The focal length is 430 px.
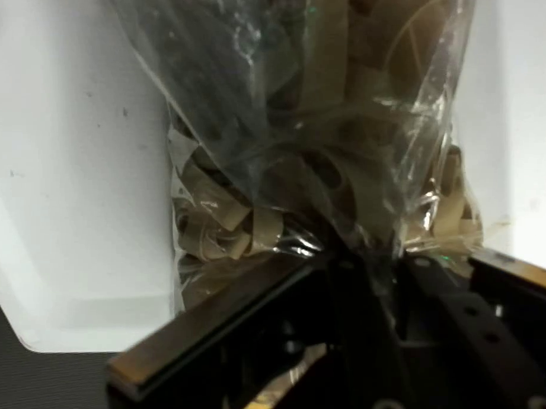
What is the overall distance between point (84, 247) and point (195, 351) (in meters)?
0.245

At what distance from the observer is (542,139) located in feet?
0.636

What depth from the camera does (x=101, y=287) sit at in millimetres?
320

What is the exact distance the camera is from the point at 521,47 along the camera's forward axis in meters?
0.182

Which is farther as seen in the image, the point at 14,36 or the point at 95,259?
the point at 95,259

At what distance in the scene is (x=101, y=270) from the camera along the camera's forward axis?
31.4 cm

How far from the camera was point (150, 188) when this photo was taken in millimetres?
278

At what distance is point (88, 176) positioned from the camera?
0.277 meters

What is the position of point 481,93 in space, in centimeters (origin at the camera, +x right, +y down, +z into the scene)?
(9.4, -5.0, 19.3)

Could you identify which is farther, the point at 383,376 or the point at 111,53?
the point at 111,53

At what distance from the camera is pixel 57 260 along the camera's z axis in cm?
31.7

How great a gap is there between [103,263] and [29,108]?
0.370 ft

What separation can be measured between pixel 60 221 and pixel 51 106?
0.082m

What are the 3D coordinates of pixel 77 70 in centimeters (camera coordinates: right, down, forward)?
(-10.7, -7.4, 24.2)

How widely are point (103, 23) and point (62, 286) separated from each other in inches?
7.73

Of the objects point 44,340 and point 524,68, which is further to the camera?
point 44,340

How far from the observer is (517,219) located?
210 millimetres
